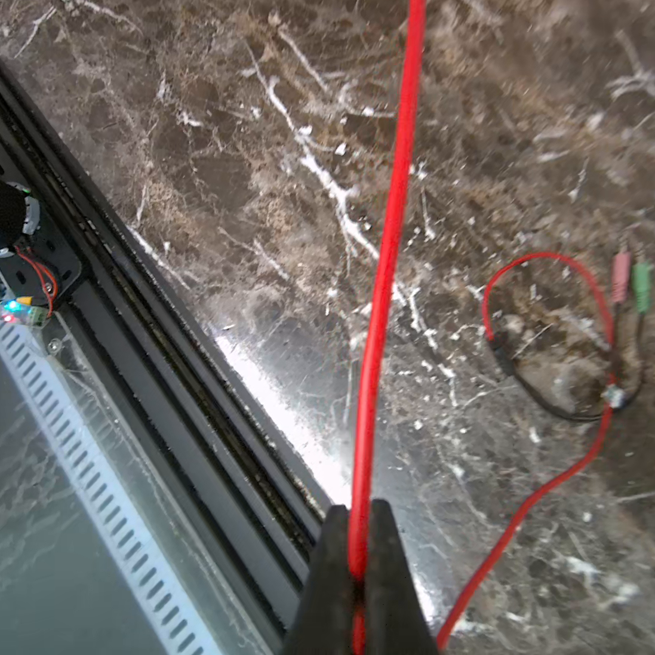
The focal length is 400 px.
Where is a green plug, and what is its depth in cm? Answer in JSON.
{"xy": [640, 275], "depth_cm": 29.2}
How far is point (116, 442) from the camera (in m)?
0.343
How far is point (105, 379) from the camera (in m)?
0.358
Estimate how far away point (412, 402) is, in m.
0.308
